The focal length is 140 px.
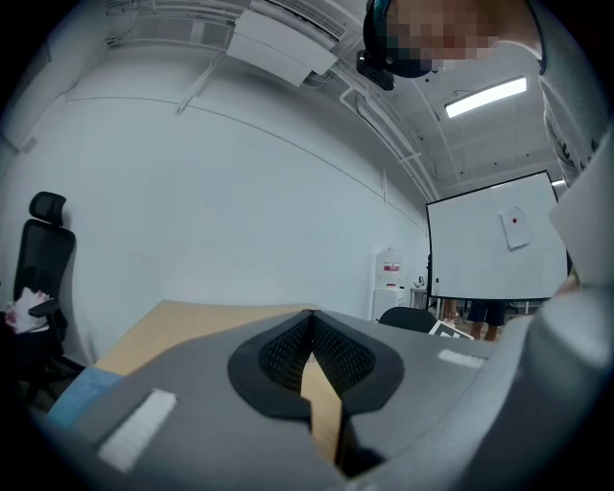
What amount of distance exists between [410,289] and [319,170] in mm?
2498

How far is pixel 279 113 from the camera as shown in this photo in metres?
1.075

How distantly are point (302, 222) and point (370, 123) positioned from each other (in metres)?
1.424

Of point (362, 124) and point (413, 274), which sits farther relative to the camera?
point (413, 274)

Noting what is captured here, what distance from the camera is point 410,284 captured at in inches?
88.61

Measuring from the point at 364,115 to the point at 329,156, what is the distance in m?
0.631

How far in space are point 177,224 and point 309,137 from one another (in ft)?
4.384

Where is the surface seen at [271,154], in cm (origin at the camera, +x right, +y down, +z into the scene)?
(-29.0, -68.6, 100.5)

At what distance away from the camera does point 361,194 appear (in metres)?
1.597

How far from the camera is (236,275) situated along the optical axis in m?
0.819

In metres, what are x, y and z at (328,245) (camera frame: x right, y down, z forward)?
(0.175, 0.027, 1.242)

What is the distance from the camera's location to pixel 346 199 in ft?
4.701

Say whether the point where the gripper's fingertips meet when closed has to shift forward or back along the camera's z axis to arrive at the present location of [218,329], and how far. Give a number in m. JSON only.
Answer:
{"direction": "forward", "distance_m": 0.342}

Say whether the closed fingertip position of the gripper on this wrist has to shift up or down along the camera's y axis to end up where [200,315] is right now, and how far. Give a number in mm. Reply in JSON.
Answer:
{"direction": "down", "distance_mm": 277}

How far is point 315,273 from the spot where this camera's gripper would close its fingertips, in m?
1.050

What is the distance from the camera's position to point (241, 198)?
0.869 metres

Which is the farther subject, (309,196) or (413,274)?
(413,274)

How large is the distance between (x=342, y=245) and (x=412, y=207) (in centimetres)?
235.3

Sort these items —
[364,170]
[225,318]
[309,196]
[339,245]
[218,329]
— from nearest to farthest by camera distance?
[218,329] < [225,318] < [309,196] < [339,245] < [364,170]

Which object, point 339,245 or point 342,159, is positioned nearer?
point 339,245

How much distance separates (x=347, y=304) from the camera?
1.321 metres

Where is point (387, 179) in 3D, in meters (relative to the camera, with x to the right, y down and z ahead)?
(1.264, -1.017, 2.052)

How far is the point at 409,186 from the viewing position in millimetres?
2684

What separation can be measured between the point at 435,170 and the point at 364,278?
3.481 meters

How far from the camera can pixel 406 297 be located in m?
2.112

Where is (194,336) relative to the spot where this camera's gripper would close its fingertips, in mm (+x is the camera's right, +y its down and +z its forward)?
(-387, 257, 246)

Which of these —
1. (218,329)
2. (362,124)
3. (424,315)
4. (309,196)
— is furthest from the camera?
(362,124)
